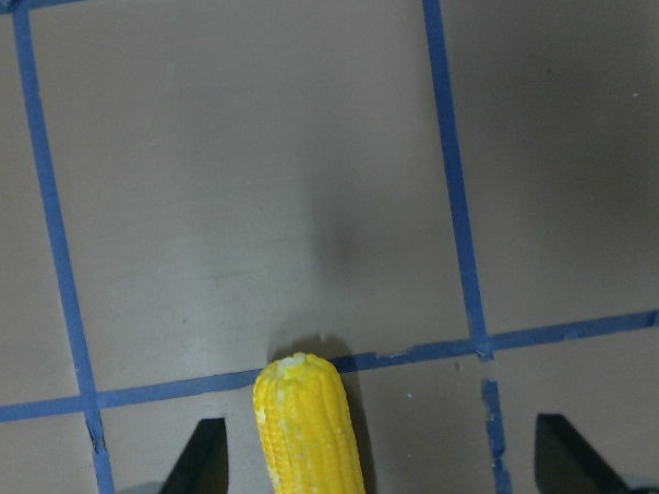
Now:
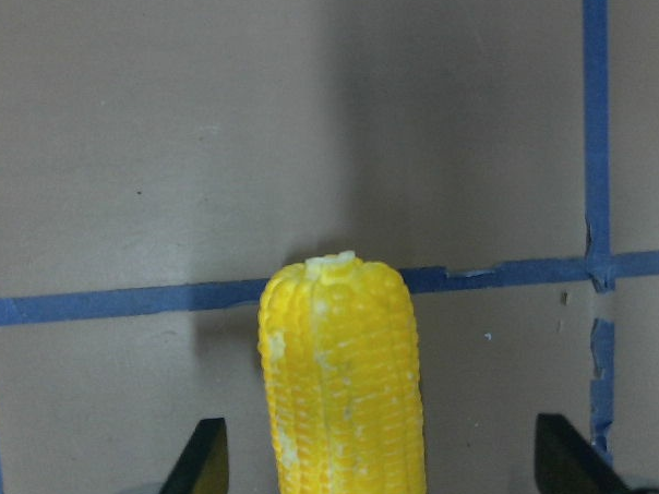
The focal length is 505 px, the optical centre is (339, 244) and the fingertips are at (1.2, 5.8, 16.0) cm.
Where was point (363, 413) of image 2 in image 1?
[310, 454]
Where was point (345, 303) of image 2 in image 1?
[294, 391]
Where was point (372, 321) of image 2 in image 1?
[311, 400]
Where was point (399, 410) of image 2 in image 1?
[334, 452]
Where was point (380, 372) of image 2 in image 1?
[318, 430]
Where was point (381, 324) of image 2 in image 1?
[317, 401]
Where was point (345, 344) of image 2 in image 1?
[295, 415]
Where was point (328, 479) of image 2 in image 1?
out of view
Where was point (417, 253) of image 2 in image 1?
[356, 344]
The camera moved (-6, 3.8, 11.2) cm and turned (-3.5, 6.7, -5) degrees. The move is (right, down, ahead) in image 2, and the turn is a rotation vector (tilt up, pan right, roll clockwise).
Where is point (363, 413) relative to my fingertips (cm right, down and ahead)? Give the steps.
Same point in image 1: (310, 454)
Lens distortion: small
With the camera's turn undone = (310, 454) rotated by (3.5, -6.7, 5) degrees = (235, 416)
Shift in x = 235 - 363 = -128 px
Pixels from centre = 235 - 339 = -104 px
Depth = (focal length * move right - pixels from centre * move ahead) / shift = (505 * (-6) - (-104) * 11.2) / (-128) = (-3030 - (-1164.8)) / (-128) = -1865.2 / (-128) = 14.6 cm
Right of the camera = (x - centre x) * depth / focal length = (363 - 339) * 14.6 / 505 = 0.7 cm
Down from the camera = (y - centre y) * depth / focal length = (413 - 244) * 14.6 / 505 = 4.9 cm
Offset = (right, down, depth) - fingertips = (0.7, 4.9, 14.6) - (1.2, 5.8, 16.0) = (-0.5, -0.9, -1.4) cm
Between the fingers? maybe
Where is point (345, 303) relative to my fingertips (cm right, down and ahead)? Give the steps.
Same point in image 1: (294, 391)
Lens distortion: small
With the camera's turn undone = (294, 391) rotated by (3.5, -6.7, 5) degrees = (223, 353)
Shift in x = 223 - 345 = -122 px
Pixels from centre = 223 - 339 = -116 px
Depth = (focal length * move right - pixels from centre * move ahead) / shift = (505 * (-6) - (-116) * 11.2) / (-122) = (-3030 - (-1299.2)) / (-122) = -1730.8 / (-122) = 14.2 cm
Right of the camera = (x - centre x) * depth / focal length = (345 - 339) * 14.2 / 505 = 0.2 cm
Down from the camera = (y - centre y) * depth / focal length = (303 - 244) * 14.2 / 505 = 1.7 cm
Offset = (right, down, depth) - fingertips = (0.2, 1.7, 14.2) - (1.2, 5.8, 16.0) = (-1.0, -4.1, -1.8) cm
Between the fingers? no
